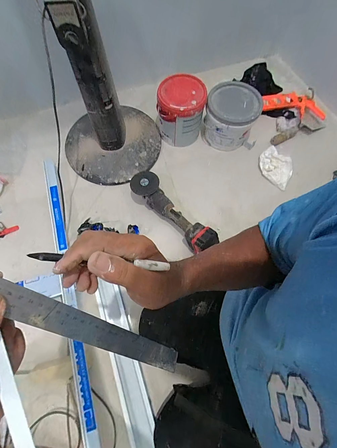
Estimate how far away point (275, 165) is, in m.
0.924
